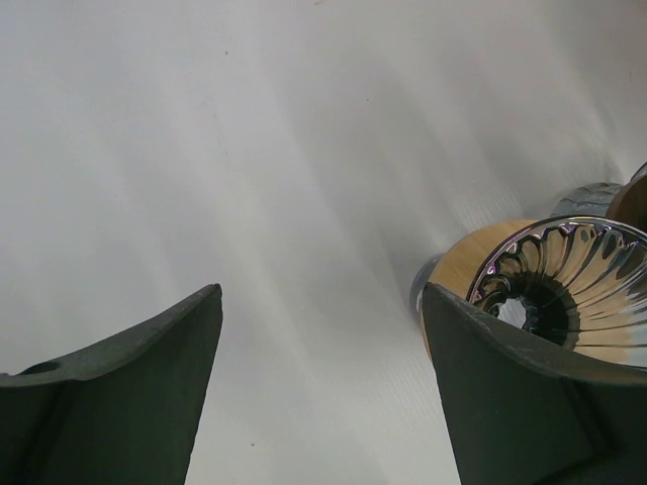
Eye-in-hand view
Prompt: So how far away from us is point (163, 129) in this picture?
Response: 39.2 cm

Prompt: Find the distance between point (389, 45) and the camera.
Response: 39.2 cm

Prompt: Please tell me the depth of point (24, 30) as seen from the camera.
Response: 40.5 cm

